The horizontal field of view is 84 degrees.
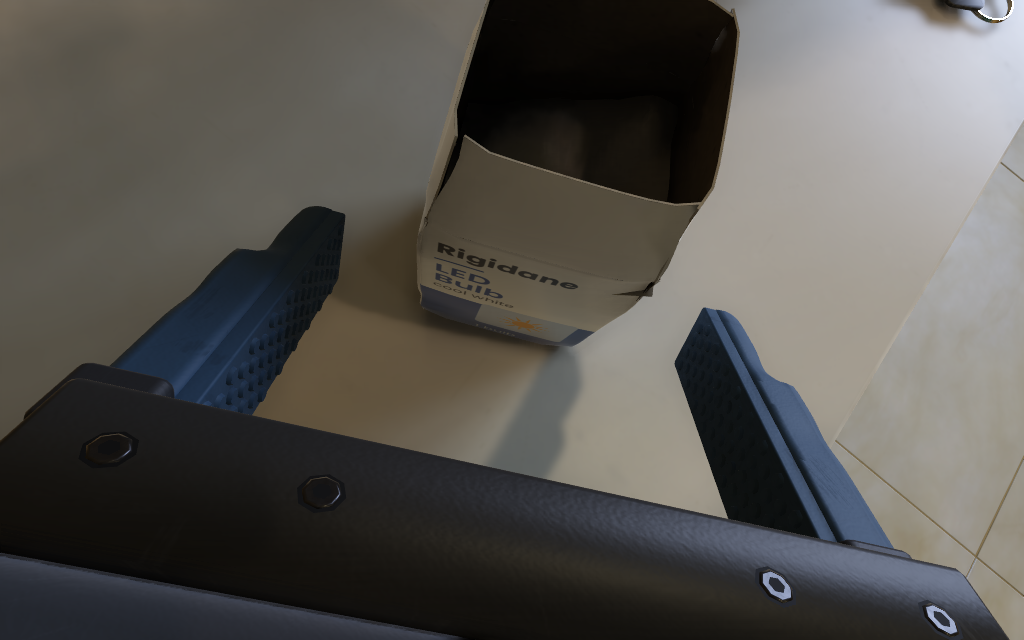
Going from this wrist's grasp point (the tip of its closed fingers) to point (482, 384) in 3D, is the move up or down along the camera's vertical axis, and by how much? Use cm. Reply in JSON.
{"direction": "down", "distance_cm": 3.2}

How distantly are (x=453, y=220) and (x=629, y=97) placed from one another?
0.237ft

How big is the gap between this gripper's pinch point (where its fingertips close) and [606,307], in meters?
0.024

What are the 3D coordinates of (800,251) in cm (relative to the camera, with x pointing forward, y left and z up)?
(24.6, -12.5, 3.0)

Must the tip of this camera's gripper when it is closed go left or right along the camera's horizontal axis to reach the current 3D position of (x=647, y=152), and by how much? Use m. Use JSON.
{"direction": "right", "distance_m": 0.034}

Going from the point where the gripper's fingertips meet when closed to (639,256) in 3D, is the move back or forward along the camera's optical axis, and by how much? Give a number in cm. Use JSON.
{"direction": "back", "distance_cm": 3.2}

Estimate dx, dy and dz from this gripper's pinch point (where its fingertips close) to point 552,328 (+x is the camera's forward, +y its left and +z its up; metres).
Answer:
(0.035, -0.011, -0.010)

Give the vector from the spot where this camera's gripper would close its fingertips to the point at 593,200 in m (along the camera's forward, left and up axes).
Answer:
(-0.047, -0.013, 0.015)

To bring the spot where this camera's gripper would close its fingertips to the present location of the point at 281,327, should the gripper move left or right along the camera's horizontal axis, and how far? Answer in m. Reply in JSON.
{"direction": "left", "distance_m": 0.047}

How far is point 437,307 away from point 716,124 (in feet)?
0.375

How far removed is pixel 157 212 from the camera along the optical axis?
207 millimetres

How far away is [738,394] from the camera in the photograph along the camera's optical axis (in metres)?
0.123

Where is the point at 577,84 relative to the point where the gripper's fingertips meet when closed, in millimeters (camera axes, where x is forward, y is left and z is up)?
(7, -16, 59)

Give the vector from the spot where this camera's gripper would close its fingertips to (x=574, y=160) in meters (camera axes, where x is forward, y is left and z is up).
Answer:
(0.007, -0.015, 0.038)

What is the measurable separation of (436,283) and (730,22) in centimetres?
9.9

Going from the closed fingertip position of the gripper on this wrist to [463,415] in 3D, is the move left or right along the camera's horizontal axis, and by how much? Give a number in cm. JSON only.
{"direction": "left", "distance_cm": 2.0}

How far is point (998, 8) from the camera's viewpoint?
0.294 meters

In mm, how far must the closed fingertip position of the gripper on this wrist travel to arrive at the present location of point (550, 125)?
48

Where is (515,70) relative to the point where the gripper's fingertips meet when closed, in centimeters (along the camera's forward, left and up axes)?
(0.7, 0.1, 6.3)

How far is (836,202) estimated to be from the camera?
9.99 inches
